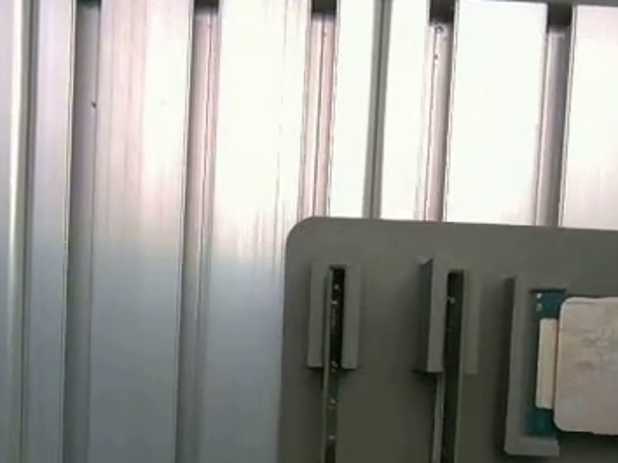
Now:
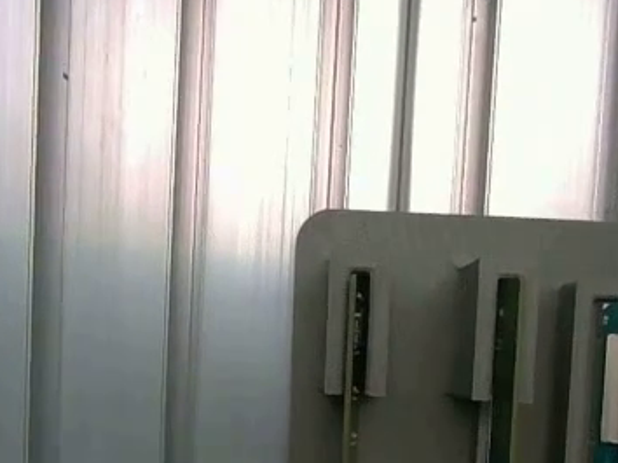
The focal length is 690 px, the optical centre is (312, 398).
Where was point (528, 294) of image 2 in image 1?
[472, 286]
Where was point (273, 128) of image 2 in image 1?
[267, 149]
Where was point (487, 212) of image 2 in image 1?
[445, 218]
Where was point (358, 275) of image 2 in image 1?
[335, 271]
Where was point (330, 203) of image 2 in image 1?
[315, 211]
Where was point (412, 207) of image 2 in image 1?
[383, 214]
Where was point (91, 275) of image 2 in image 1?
[116, 271]
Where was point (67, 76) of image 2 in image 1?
[95, 105]
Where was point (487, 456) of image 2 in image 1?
[442, 419]
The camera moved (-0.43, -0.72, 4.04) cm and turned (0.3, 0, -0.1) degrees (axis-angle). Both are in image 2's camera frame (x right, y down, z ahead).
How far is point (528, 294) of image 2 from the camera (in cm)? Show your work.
In image 1: (472, 286)
Lens distortion: small
Without the rotation = (472, 286) rotated by (-0.3, 0, 0.1) degrees = (472, 290)
Disparity in x = 472 - 528 = -56 px
Pixels from centre = 472 - 312 = 160 px
Depth = (focal length * move right - pixels from centre * move ahead) / disparity = (690 * (-0.43) - 160 * 4.04) / (-56) = (-296.7 - 646.4) / (-56) = -943.1 / (-56) = 16.8 cm
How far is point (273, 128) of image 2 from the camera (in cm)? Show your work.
In image 1: (267, 149)
Lens distortion: small
Without the rotation = (267, 149) rotated by (-0.3, 0, 0.1) degrees = (268, 153)
Disparity in y = 153 - 128 = 25 px
Pixels from centre = 153 - 398 = -245 px
Depth = (focal length * move down - pixels from centre * move ahead) / disparity = (690 * (-0.72) - (-245) * 4.04) / 25 = (-496.8 - (-989.8)) / 25 = 493 / 25 = 19.7 cm
